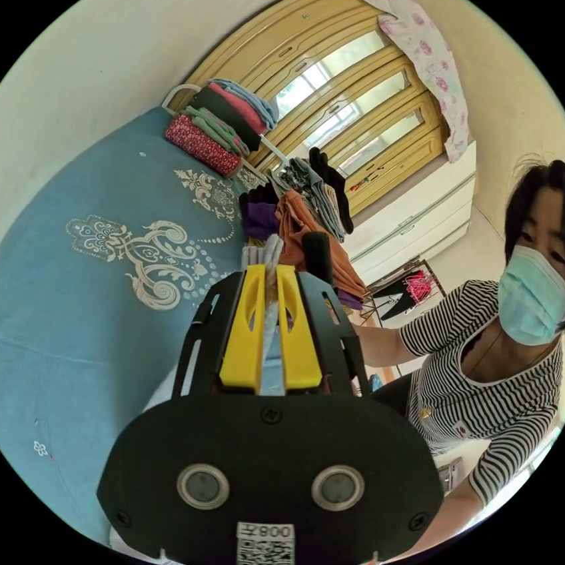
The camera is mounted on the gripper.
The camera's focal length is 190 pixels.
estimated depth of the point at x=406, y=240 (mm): 2192
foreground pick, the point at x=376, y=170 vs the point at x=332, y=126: point at x=332, y=126
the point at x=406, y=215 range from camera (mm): 1825
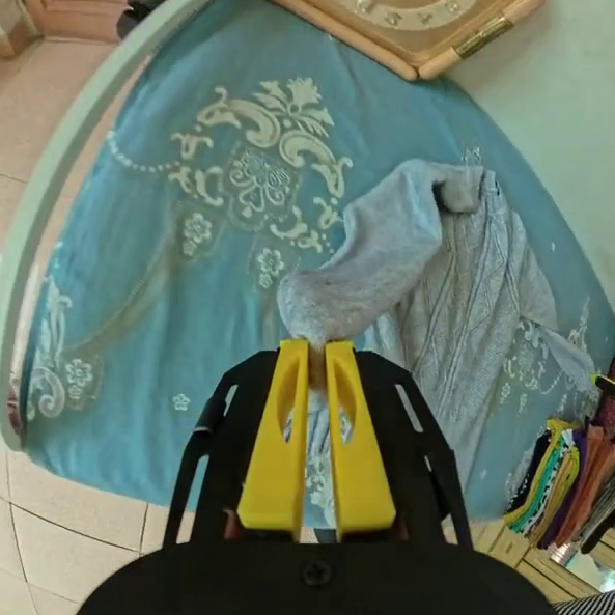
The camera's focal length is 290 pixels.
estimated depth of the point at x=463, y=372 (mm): 512
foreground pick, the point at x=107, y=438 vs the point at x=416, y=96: point at x=107, y=438
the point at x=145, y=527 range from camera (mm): 781
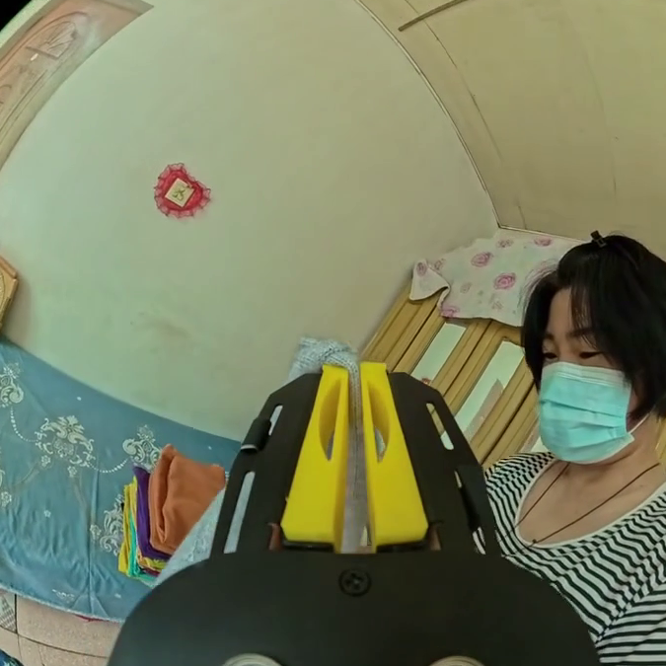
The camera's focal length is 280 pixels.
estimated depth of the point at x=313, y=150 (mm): 1390
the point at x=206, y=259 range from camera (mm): 1433
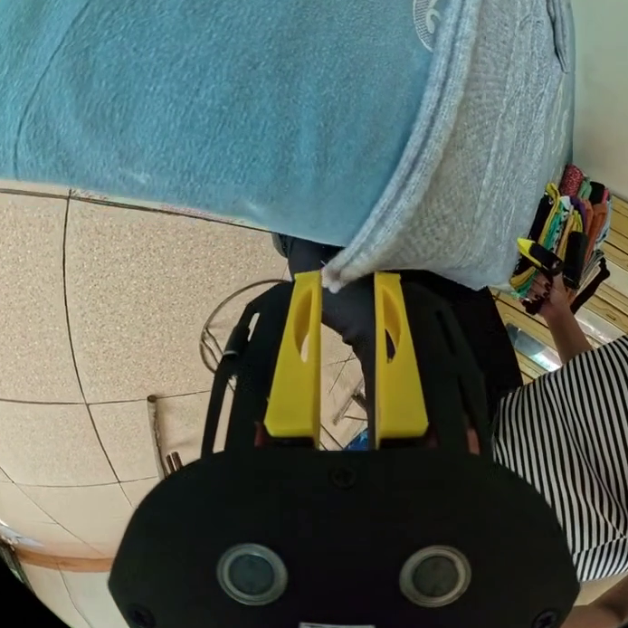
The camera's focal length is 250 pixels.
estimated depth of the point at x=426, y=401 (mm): 67
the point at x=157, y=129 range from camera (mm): 57
